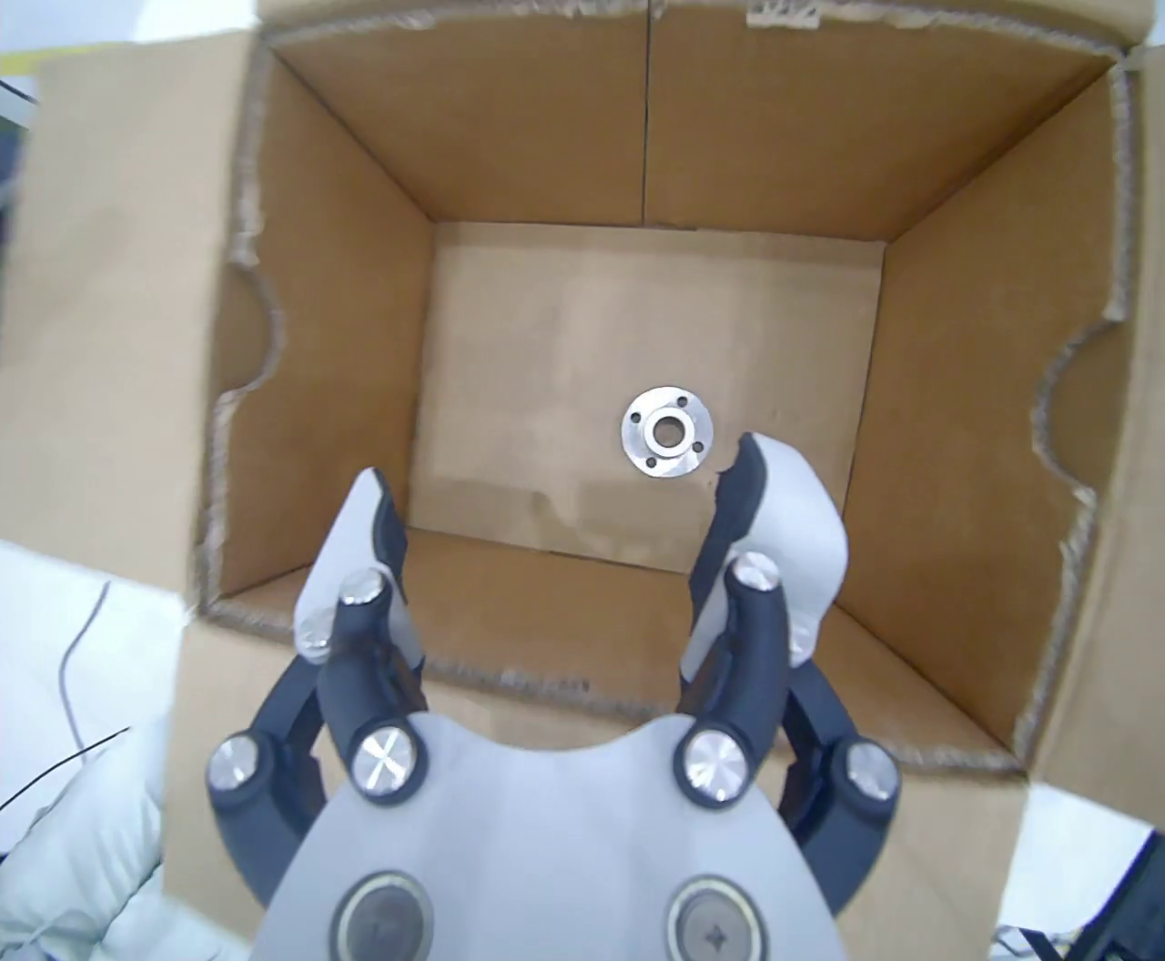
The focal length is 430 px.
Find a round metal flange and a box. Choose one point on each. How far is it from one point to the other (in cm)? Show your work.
Round metal flange: at (665, 429), depth: about 27.8 cm
Box: at (422, 245), depth: about 28.6 cm
Difference across the image: about 20.3 cm
Depth difference = 28.6 - 27.8 = 0.8 cm
Distance = sqrt(difference across the image^2 + depth difference^2) = sqrt(20.3^2 + 0.8^2) = 20.3 cm
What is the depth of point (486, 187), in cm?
24.8
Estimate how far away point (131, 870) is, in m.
0.517
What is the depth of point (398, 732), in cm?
5.7
